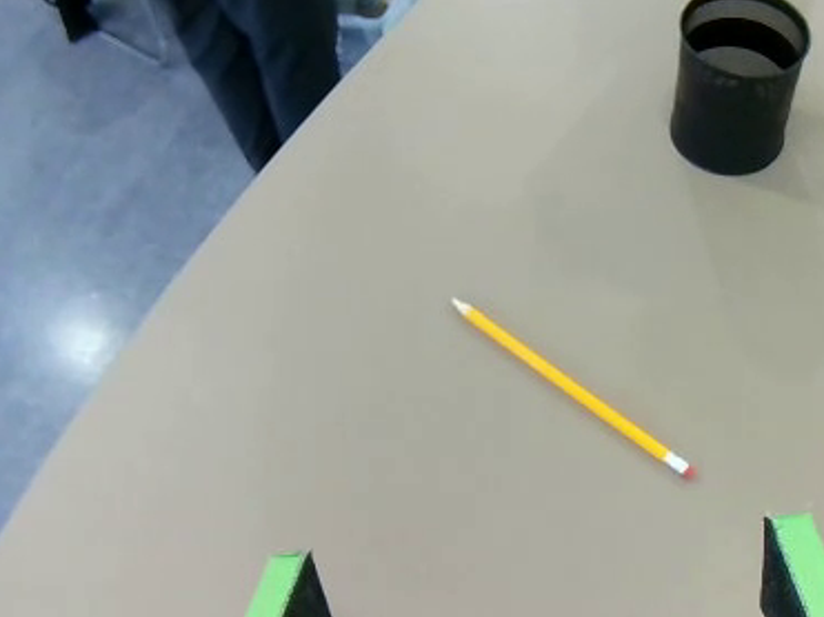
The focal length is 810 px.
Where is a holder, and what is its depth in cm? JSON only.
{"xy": [740, 78], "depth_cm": 45.1}
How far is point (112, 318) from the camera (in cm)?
164.1
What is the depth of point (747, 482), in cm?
44.5
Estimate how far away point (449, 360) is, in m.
0.494
